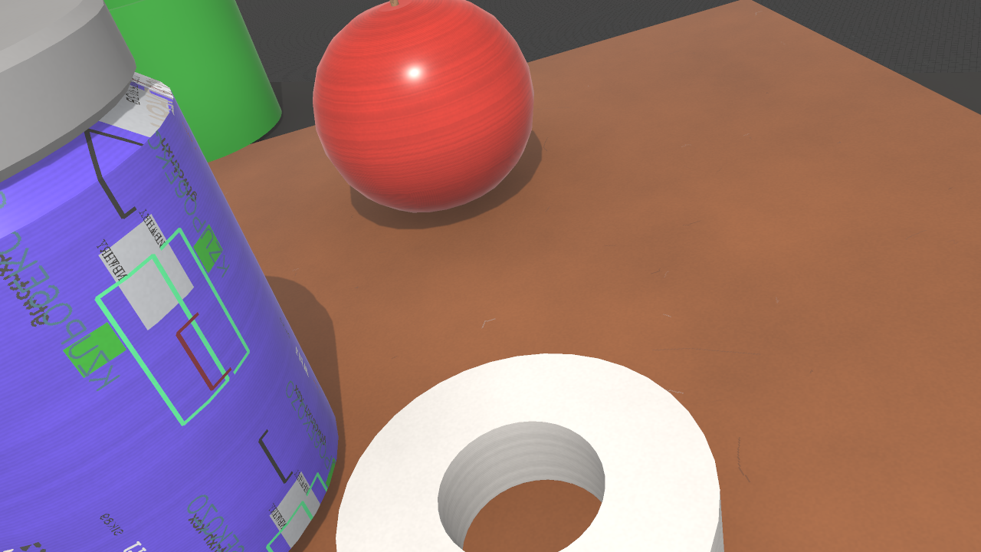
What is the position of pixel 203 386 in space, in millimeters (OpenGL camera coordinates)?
(-51, -19, -130)

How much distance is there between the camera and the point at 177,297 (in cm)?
12.4

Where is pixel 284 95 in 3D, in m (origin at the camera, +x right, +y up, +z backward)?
(-0.116, 0.102, -0.416)

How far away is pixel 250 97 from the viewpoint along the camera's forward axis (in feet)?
1.174

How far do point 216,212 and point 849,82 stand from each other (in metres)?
0.238

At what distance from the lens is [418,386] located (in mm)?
195

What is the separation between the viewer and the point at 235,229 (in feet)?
0.481

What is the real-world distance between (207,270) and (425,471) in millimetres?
57

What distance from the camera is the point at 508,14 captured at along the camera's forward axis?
318.7 centimetres

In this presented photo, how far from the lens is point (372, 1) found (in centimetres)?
390.0

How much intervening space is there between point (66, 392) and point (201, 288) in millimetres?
27

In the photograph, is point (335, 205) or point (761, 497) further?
point (335, 205)

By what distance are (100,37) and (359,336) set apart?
11.8 centimetres

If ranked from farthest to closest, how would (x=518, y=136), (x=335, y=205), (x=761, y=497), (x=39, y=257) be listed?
(x=335, y=205) → (x=518, y=136) → (x=761, y=497) → (x=39, y=257)

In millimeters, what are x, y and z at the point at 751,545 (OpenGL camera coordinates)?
(49, -51, -139)

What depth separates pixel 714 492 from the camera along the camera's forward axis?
128mm

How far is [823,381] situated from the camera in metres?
0.166

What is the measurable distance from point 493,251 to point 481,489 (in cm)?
9.7

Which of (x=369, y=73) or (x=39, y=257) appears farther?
(x=369, y=73)

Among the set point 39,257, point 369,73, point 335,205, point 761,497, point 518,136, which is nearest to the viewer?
point 39,257

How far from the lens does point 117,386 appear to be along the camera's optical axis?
0.118 meters

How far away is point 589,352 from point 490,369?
0.036 metres

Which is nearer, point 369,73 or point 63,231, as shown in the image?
point 63,231
